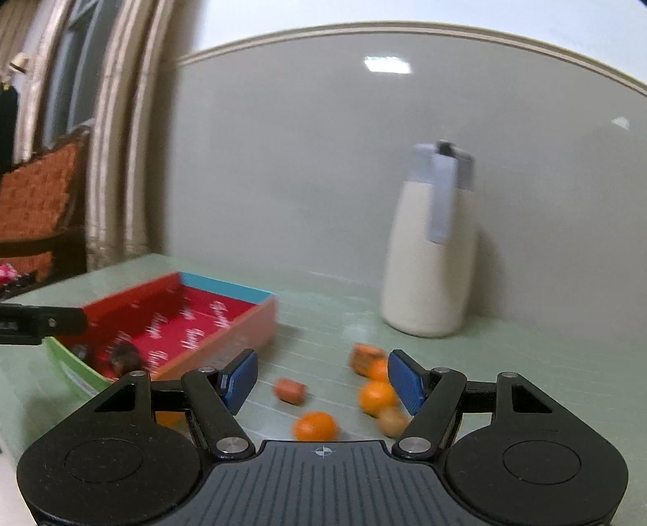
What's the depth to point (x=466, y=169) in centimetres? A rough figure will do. 37
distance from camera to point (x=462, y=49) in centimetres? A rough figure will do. 44
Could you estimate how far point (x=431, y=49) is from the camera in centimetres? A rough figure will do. 46
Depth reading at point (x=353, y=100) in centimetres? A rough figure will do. 53
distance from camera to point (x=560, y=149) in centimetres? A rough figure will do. 41
